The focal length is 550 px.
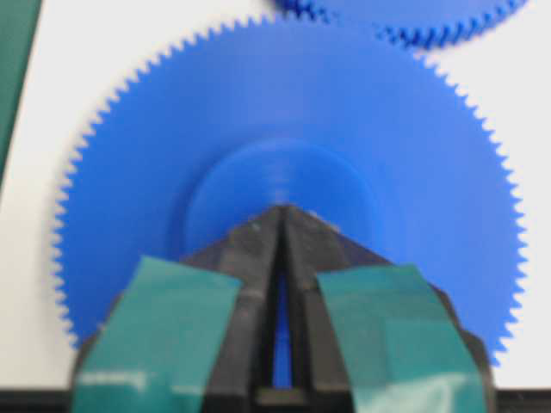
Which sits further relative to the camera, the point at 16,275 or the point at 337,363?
the point at 16,275

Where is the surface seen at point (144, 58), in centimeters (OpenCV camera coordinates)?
(-3.3, -3.9, 14.8)

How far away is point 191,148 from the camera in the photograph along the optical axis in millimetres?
161

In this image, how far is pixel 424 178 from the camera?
0.160 meters

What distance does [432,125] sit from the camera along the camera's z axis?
16.0 cm

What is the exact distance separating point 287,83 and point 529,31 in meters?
0.068

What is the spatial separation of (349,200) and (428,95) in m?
0.038

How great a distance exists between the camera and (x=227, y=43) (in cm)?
16.1

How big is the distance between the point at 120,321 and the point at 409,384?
3.9cm

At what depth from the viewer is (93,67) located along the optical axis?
14.9 cm

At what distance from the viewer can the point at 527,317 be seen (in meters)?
0.143

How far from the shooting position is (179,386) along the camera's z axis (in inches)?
2.49

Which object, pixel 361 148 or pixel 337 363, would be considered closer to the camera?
pixel 337 363

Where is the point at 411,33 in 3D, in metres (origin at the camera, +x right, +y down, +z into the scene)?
(0.040, -0.047, 0.150)

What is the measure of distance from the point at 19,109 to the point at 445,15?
11.8cm

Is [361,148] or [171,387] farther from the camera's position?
[361,148]

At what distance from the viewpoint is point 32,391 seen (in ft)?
0.235

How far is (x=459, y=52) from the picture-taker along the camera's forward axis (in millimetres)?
152

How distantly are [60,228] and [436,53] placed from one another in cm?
11.9

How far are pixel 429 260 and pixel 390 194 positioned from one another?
22 millimetres

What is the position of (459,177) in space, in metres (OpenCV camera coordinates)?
(0.056, -0.007, 0.159)
